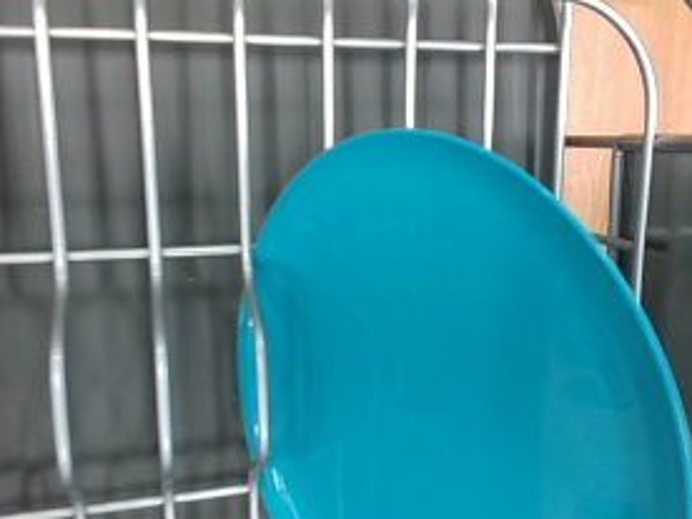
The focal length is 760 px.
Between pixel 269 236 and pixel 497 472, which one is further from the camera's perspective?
pixel 269 236

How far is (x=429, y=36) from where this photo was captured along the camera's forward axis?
0.966ft

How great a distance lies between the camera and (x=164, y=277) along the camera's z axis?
0.287 metres

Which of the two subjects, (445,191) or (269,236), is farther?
(269,236)

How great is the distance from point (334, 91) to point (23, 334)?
0.468 ft

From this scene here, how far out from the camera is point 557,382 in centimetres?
20.2

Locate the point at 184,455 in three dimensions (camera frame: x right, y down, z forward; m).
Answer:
(-0.062, 0.075, 0.299)

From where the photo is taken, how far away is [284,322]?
0.888 ft

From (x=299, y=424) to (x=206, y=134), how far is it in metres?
0.111

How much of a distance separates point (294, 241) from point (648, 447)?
12.6 cm

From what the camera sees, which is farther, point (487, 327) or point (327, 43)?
point (327, 43)

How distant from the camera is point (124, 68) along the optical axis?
0.273 meters

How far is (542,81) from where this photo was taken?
307mm

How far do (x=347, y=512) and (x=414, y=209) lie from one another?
114mm

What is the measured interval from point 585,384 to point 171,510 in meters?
0.160

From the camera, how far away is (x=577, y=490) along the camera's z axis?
0.200 metres

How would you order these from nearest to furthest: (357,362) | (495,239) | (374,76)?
(495,239) → (357,362) → (374,76)

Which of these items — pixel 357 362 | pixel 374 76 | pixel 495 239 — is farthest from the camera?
pixel 374 76

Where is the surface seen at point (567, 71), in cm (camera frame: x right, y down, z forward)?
(8.4, -7.1, 28.9)

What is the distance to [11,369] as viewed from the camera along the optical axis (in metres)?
0.278

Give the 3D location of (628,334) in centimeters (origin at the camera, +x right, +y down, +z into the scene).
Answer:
(6.7, 1.8, 18.0)

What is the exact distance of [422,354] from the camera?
0.237m

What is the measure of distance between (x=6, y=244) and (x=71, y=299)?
29 mm
